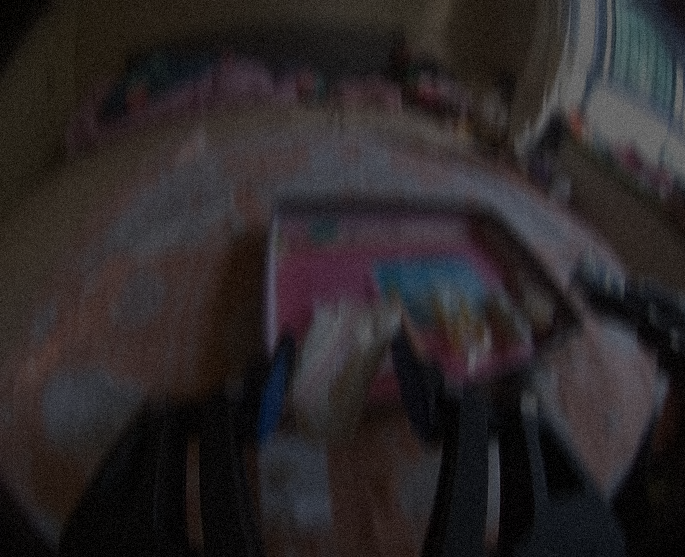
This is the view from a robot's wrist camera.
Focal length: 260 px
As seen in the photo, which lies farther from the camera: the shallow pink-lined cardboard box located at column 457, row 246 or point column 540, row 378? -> shallow pink-lined cardboard box located at column 457, row 246
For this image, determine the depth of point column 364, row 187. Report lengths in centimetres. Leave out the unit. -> 40.6
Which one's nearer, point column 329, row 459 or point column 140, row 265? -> point column 329, row 459
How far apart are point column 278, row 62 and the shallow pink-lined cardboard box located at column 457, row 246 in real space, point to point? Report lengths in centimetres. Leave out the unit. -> 183.1
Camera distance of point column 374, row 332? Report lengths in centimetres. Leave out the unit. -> 11.6
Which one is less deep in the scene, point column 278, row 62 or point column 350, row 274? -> point column 350, row 274
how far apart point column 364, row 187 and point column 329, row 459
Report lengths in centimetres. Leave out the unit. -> 37.3
